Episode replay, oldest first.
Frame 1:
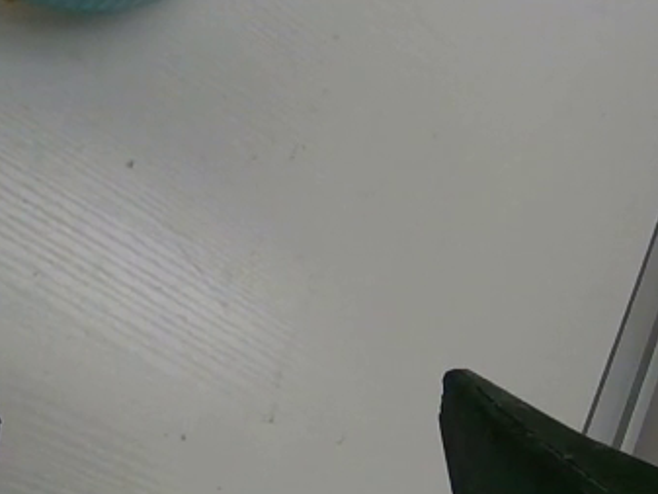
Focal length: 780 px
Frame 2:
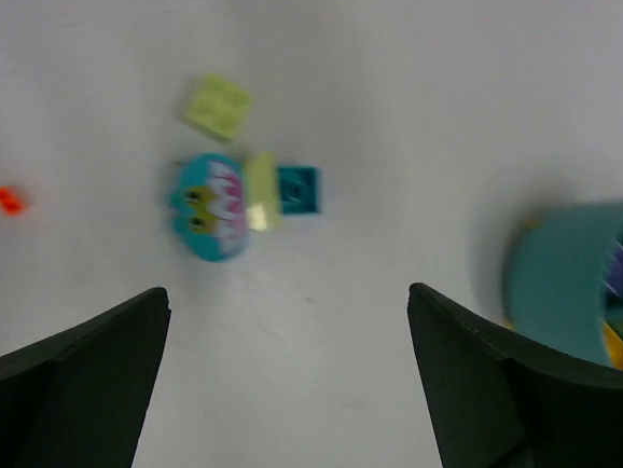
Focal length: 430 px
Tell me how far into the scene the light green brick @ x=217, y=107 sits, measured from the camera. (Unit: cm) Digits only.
25.9
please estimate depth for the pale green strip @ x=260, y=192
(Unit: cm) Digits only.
25.8
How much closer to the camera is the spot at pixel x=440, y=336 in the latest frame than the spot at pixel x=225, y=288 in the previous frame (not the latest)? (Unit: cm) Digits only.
21.1
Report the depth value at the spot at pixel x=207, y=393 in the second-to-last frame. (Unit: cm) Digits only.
31.9
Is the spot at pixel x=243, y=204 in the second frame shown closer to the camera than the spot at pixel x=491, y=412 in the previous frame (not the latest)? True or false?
False.
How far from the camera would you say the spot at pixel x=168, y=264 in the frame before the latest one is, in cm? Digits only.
31.2
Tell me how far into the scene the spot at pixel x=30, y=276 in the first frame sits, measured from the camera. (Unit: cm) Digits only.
28.3
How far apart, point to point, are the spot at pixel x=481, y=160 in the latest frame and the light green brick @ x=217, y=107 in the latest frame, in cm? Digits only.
22.4
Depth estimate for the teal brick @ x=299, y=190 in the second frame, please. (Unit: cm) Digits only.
28.1
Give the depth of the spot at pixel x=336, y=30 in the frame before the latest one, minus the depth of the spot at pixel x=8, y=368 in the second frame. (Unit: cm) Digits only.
28.3
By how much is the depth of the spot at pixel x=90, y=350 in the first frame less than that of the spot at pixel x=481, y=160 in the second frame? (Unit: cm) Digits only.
6.5
